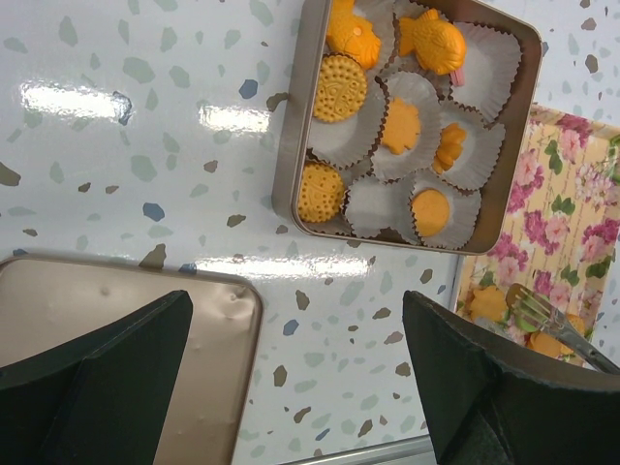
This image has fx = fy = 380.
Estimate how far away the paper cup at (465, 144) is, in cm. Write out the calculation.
True size ≈ 6.3 cm
Edges: (452, 184), (476, 112)
Size in pixels = √((476 - 452)² + (184 - 112)²) = 76 px
Distance = focal length · true size / size in pixels = 380 · 6.3 / 76 = 31.5 cm
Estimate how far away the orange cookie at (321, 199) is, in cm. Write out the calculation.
True size ≈ 4.6 cm
Edges: (318, 222), (326, 165)
Size in pixels = √((326 - 318)² + (222 - 165)²) = 58 px
Distance = focal length · true size / size in pixels = 380 · 4.6 / 58 = 30.1 cm
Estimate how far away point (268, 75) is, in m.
0.283
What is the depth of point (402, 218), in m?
0.318
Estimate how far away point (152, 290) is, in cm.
27.9
